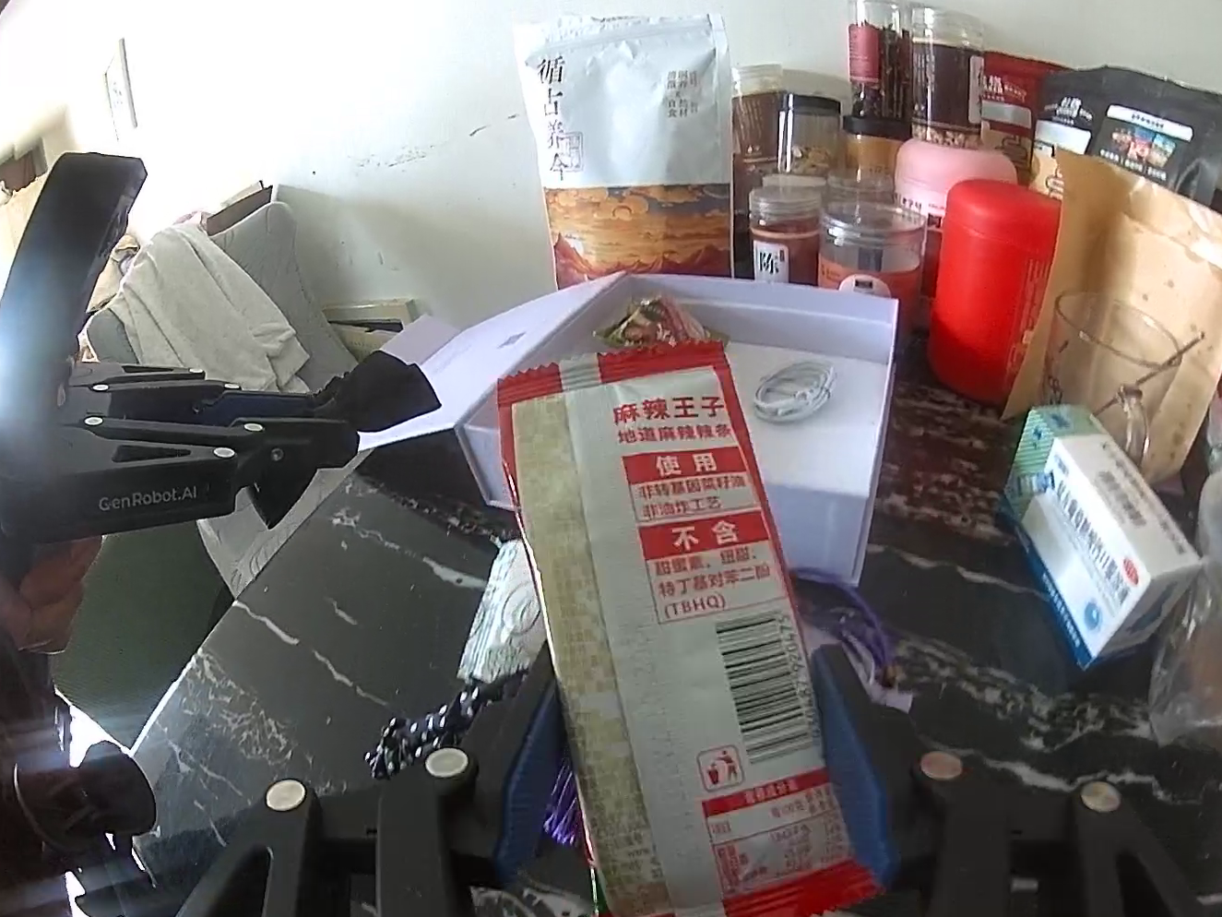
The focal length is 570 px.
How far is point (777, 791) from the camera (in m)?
0.10
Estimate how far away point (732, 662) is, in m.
0.11
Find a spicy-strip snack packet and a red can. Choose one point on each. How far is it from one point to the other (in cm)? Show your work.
Spicy-strip snack packet: at (712, 820), depth ≈ 9.6 cm
Red can: at (999, 237), depth ≈ 29.5 cm
Difference across the image ≈ 30.1 cm
Depth difference = 29.5 - 9.6 = 19.9 cm
Distance = √(difference across the image² + depth difference²) = √(30.1² + 19.9²) = 36.1 cm
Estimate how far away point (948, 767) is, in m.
0.07
